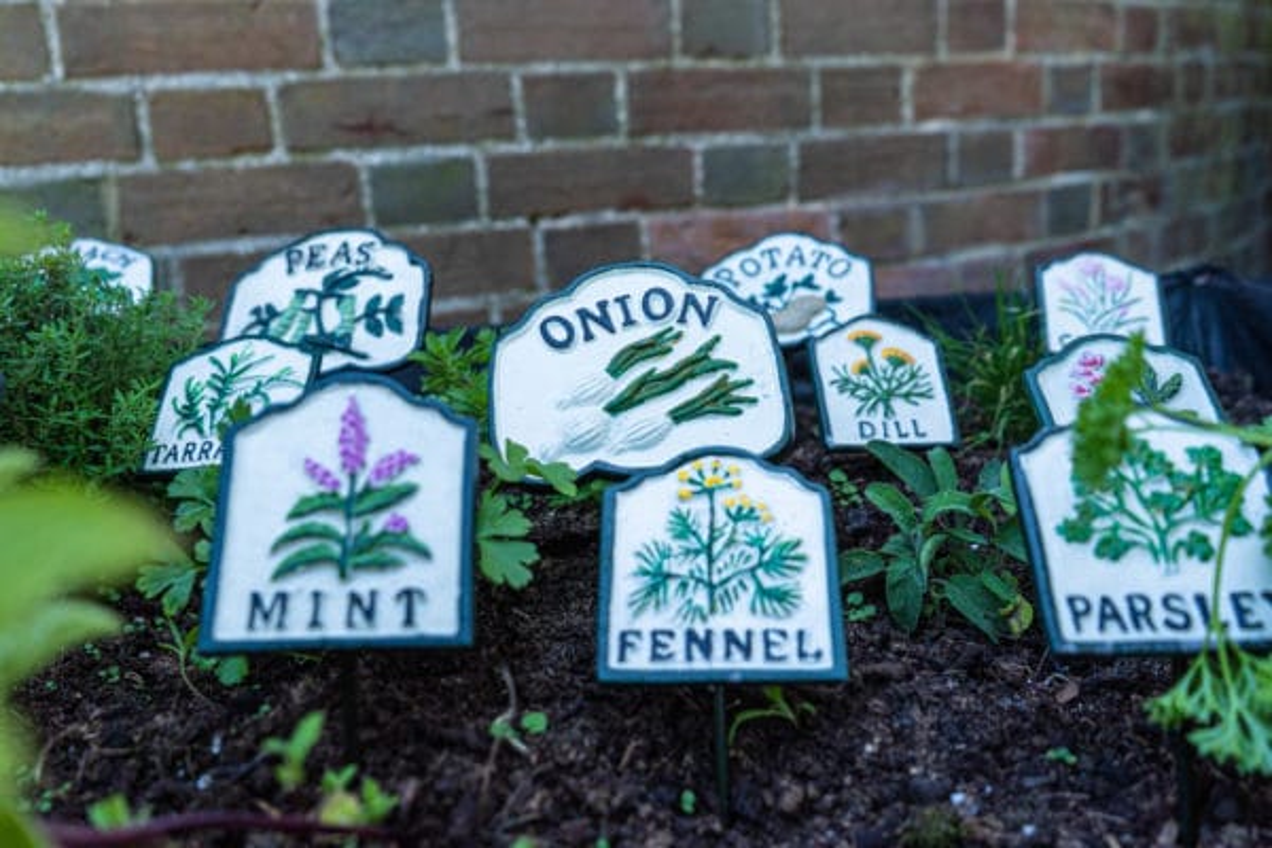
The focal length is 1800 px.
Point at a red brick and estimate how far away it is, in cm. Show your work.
Position in the image: (236, 202)
Edge pixels: (119, 210), (357, 196)
Apparent size = sqrt((357 - 119)^2 + (210 - 196)^2) = 238 px
Actual size ≈ 18.3 cm
Depth = focal length * actual size / apparent size = 1800 * 18.3 / 238 = 138.4 cm
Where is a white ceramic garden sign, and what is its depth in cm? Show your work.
Position in the image: (639, 374)
Edge pixels: (490, 378), (783, 367)
Apparent size = sqrt((783 - 490)^2 + (378 - 367)^2) = 293 px
Actual size ≈ 15.5 cm
Depth = focal length * actual size / apparent size = 1800 * 15.5 / 293 = 95.2 cm
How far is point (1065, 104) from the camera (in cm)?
171.6
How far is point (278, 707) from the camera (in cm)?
85.2
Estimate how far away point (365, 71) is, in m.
1.389
